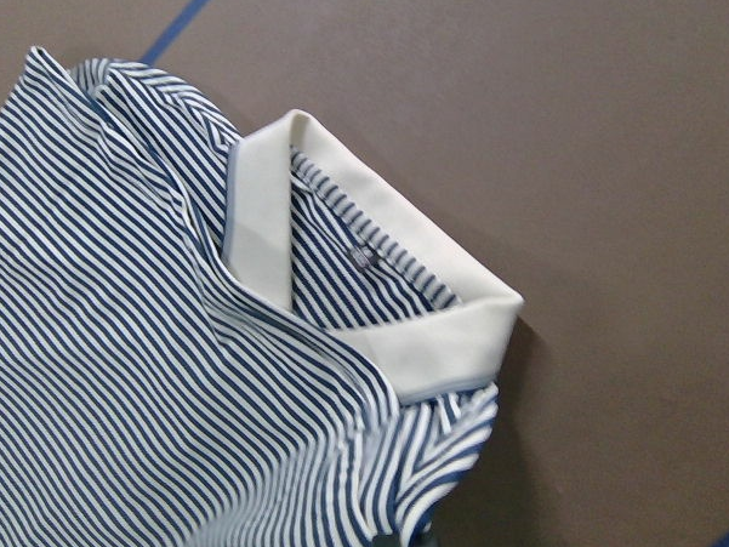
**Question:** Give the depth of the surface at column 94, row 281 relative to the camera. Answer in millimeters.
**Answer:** roughly 330 mm

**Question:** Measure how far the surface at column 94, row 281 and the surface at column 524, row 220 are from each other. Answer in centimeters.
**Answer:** roughly 24.7 cm

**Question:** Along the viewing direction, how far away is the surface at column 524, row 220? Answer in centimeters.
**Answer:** roughly 27.8 cm

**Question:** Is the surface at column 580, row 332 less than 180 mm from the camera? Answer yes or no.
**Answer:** no

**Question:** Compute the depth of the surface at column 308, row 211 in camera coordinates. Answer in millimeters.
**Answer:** roughly 293 mm

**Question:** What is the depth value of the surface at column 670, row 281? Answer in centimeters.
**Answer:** roughly 25.9 cm

